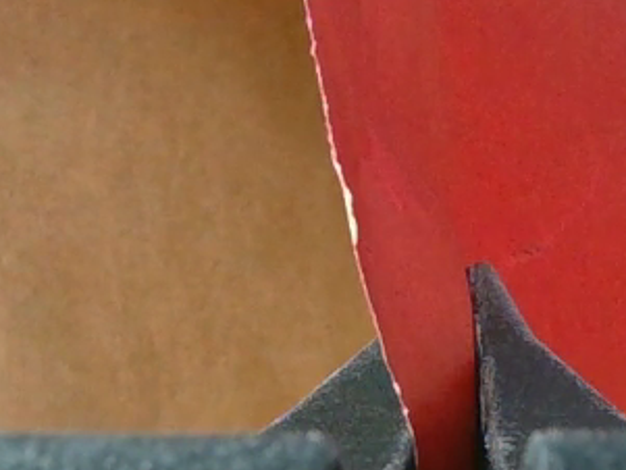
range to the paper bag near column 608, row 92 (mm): 179
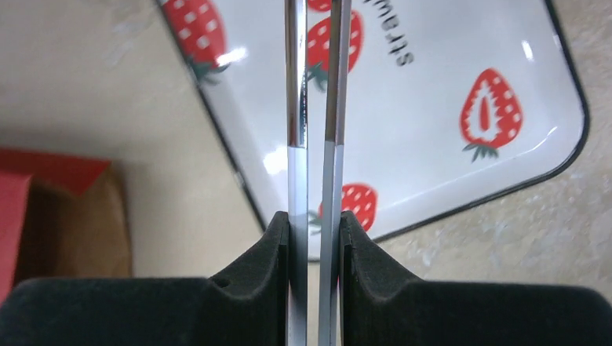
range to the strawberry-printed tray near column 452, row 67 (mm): 257
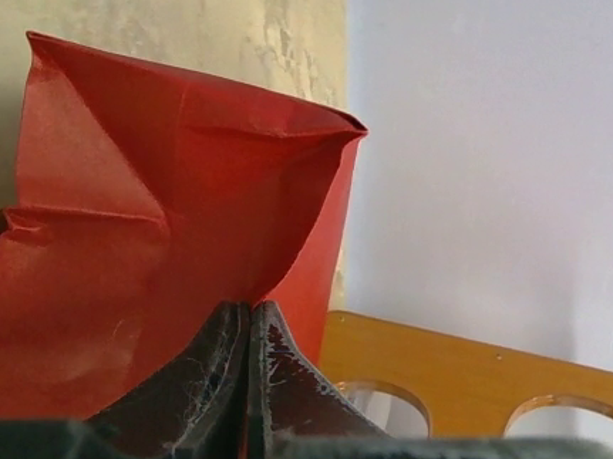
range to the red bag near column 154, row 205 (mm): 175
